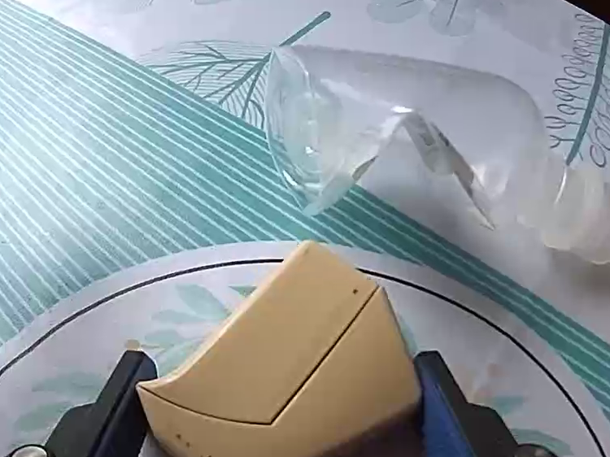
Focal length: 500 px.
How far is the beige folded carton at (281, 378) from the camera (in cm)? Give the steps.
True span ≈ 3.7 cm
Endpoints: (227, 318), (344, 448)
Apparent span = √((344 − 227)² + (448 − 318)²) = 175 px
Depth = focal length × true span ÷ apparent span = 500 × 3.7 ÷ 175 = 10.6 cm
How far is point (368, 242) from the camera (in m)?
0.137
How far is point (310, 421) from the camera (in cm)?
9.6
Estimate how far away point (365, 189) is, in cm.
14.9
